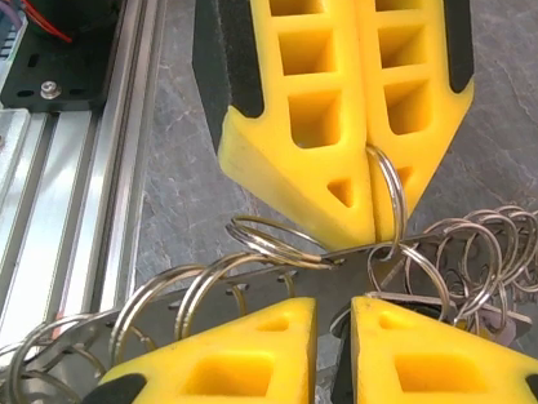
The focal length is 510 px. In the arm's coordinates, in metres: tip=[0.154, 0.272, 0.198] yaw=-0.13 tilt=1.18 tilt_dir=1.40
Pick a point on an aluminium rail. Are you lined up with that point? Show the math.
Aluminium rail: at (22, 214)
Spot straight below the gripper: below the picture
Error right in the picture: about -0.176 m
Error up in the picture: about 0.129 m
Picture right, in the arm's axes = (cos(yaw), sin(yaw)) = (cos(-0.13), sin(-0.13)) = (0.992, -0.130)
Picture up, in the arm's axes = (-sin(yaw), cos(yaw)) = (0.130, 0.992)
Move = error right * picture right + error up * picture up = -0.176 * (0.992, -0.130) + 0.129 * (0.130, 0.992) = (-0.158, 0.151) m
Target = tip + move = (0.154, 0.272) + (-0.158, 0.151) = (-0.004, 0.423) m
Length of the move = sqrt((-0.158)^2 + 0.151^2) = 0.219 m
Lined up (within 0.02 m)? 0.219 >= 0.02, so no
